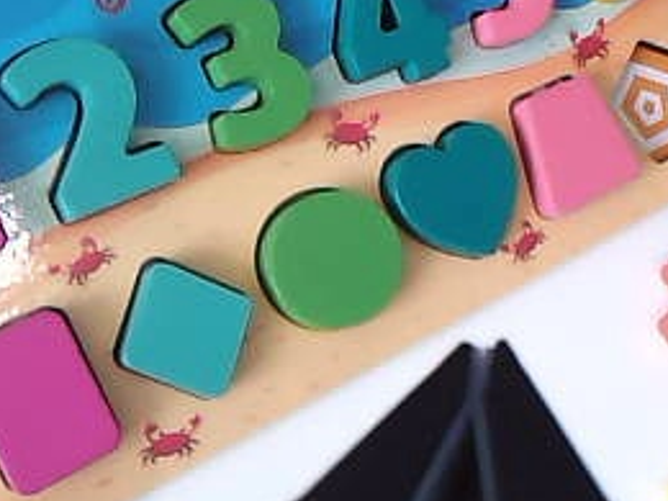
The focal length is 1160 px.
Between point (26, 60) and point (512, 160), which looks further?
point (512, 160)

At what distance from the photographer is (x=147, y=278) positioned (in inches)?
10.70

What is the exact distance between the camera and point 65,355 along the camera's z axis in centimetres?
26.3

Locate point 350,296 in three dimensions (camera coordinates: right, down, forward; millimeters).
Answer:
(4, 11, 286)

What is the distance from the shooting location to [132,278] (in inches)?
10.89

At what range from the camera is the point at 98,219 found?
27.5 centimetres

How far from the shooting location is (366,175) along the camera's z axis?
297 mm

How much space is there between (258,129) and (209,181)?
1.7cm

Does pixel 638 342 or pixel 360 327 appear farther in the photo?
pixel 638 342

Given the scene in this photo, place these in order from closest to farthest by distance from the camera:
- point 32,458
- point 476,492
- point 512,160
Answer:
point 476,492
point 32,458
point 512,160

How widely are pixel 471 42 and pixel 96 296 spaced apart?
0.382 ft

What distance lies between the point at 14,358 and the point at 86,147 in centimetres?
4.7

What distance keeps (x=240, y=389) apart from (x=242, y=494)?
24 millimetres

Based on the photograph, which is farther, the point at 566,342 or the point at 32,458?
the point at 566,342

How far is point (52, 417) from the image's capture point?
0.859ft

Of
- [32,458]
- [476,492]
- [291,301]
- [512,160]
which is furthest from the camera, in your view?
[512,160]

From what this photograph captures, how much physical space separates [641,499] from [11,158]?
17.5cm

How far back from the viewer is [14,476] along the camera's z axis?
0.260 m

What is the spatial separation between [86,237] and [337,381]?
0.222ft

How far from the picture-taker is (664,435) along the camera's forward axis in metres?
0.308

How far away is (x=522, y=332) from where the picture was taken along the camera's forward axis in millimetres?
309

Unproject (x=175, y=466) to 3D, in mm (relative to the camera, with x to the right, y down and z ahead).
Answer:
(-35, 48, 277)

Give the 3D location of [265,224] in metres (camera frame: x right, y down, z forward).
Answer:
(-0.016, -0.006, 0.285)
